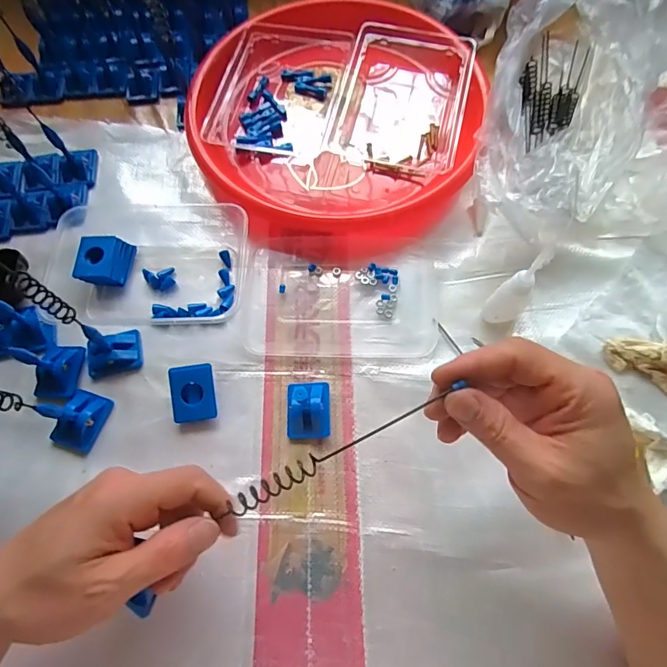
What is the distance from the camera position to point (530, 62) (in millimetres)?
496

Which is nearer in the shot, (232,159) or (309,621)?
(309,621)

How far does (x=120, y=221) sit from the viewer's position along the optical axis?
441mm

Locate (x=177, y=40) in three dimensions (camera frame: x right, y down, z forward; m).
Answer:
(-0.178, -0.336, 0.503)

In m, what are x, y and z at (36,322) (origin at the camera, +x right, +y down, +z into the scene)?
(-0.258, -0.009, 0.381)

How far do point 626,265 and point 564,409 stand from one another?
249 millimetres

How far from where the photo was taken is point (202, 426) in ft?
1.178

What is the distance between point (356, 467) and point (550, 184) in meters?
0.288

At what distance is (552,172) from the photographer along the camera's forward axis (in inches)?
14.83

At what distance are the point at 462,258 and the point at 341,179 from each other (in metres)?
0.145

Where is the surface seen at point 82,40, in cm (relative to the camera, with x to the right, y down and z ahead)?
(-29.5, -34.4, 51.6)

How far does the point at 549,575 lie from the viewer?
12.04 inches

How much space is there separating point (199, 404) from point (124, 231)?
8.02 inches

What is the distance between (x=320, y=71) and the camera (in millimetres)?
500

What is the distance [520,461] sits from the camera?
0.219 metres

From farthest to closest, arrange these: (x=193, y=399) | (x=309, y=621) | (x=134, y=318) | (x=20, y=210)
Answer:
(x=20, y=210)
(x=134, y=318)
(x=193, y=399)
(x=309, y=621)

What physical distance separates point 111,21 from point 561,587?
0.712m

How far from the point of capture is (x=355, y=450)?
0.346 m

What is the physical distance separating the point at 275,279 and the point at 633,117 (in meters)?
0.363

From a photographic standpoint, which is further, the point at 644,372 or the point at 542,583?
the point at 644,372

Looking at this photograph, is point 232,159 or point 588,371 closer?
point 588,371

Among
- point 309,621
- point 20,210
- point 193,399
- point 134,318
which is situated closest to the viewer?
point 309,621

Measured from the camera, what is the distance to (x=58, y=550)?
8.33 inches
